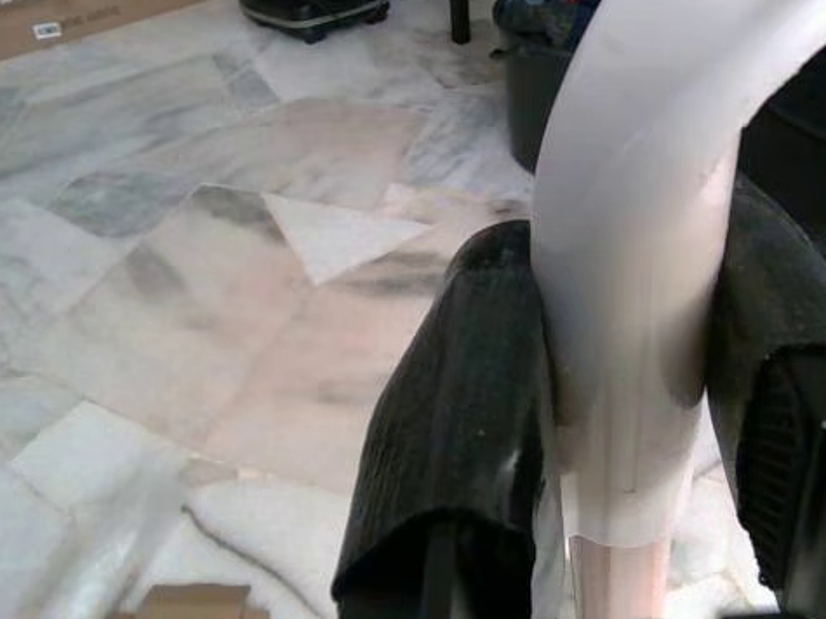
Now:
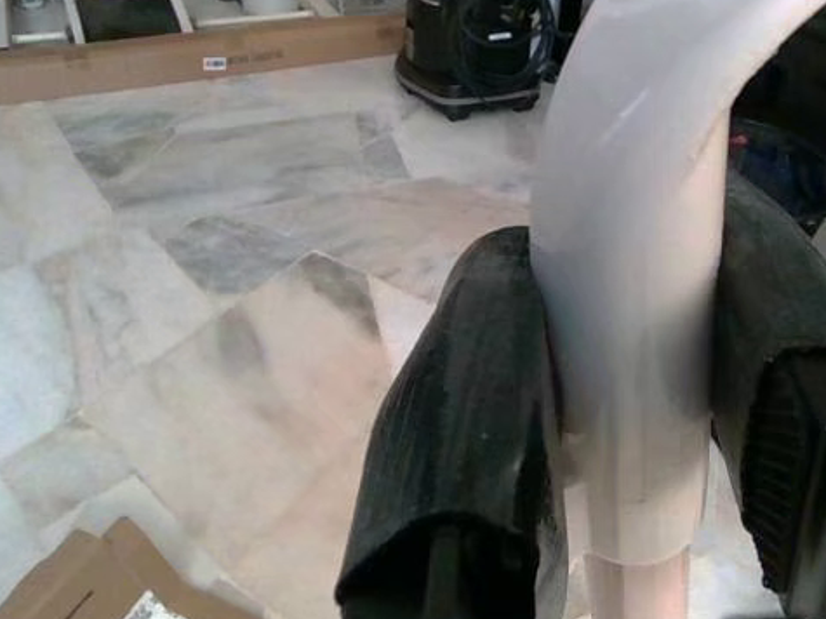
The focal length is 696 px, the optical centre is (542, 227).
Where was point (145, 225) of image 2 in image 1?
[23, 194]
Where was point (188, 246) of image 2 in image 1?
[74, 204]
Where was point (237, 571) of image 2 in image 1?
[205, 449]
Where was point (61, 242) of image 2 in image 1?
out of view
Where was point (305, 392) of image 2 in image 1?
[227, 299]
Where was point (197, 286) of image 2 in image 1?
[95, 236]
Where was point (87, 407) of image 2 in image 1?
[18, 358]
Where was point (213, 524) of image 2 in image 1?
[172, 420]
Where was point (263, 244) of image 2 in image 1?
[151, 187]
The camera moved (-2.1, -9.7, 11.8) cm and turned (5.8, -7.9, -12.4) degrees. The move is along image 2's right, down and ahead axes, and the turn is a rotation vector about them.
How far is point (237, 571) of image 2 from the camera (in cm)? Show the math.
Match in image 1: (205, 449)
Lens distortion: small
With the camera's turn undone = (205, 449) rotated by (-5.8, 7.9, 12.4) degrees = (262, 446)
Shift in y = 446 - 571 = -125 px
Pixels from centre = 446 - 227 = 219 px
Depth = (focal length × move down - pixels from centre × move ahead) / shift = (696 × (-9.7) - 219 × 11.8) / (-125) = (-6751.2 - 2584.2) / (-125) = -9335.4 / (-125) = 74.7 cm
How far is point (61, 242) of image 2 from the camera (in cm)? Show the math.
Match in image 1: out of view, so can't triangulate
Depth ≈ 108.4 cm
